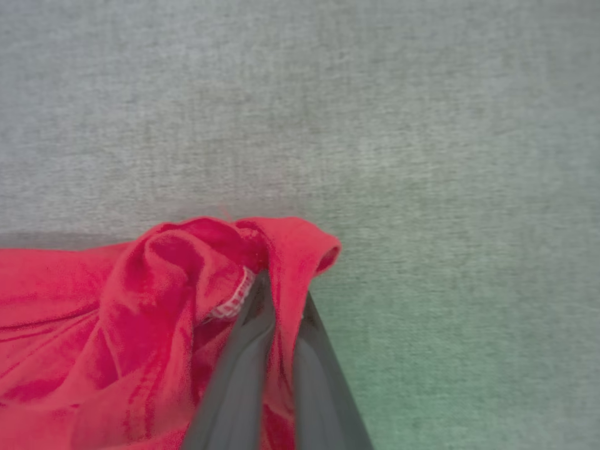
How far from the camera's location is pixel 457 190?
0.344ft

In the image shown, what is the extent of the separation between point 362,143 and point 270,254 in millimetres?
49

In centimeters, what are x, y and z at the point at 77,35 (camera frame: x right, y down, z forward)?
(-8.4, -7.1, 10.6)

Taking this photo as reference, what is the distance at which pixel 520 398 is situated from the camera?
102 millimetres

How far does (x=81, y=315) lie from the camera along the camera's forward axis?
0.097m

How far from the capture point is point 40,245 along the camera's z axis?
103 millimetres

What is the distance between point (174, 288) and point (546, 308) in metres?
0.119

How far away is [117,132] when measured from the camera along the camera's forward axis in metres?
0.104

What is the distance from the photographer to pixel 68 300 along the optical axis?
0.096 meters

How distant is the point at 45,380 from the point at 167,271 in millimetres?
58

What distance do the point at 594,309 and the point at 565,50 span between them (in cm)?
8.9

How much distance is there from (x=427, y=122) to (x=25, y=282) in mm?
147

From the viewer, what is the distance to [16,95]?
0.105 m

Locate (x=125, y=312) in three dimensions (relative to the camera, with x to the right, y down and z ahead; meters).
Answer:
(-0.054, 0.027, 0.091)

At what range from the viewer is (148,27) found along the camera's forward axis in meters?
0.106

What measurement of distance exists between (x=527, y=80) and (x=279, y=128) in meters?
0.086

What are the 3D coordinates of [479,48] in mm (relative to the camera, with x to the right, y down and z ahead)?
(61, -61, 108)

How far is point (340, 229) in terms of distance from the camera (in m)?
0.104
